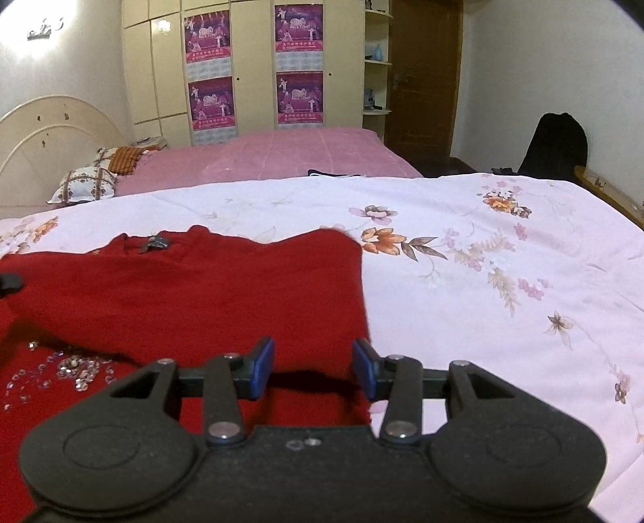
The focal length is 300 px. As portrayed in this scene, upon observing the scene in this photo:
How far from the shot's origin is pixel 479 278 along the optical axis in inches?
11.21

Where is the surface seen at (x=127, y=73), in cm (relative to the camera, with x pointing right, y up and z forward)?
(-163.4, 174.7, 173.7)

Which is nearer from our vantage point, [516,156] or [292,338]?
[292,338]

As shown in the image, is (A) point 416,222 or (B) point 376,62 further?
(B) point 376,62

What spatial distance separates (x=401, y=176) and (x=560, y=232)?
887 mm

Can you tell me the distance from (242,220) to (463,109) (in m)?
3.369

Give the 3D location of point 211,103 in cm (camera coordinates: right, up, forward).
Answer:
(-88.9, 145.2, 210.0)

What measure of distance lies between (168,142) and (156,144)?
0.591ft

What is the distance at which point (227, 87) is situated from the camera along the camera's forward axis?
2.037 meters

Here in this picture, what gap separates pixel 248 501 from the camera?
40mm

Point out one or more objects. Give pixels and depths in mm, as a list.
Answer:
- floral white bedsheet (483, 258): 311 mm

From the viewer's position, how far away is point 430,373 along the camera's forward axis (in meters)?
0.091

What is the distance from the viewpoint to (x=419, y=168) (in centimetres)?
279.3

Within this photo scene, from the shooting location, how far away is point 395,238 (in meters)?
0.346

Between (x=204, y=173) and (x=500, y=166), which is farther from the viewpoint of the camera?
(x=500, y=166)

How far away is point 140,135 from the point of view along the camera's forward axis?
2139 millimetres

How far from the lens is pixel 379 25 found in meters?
2.056

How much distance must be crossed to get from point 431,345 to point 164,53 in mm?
2771
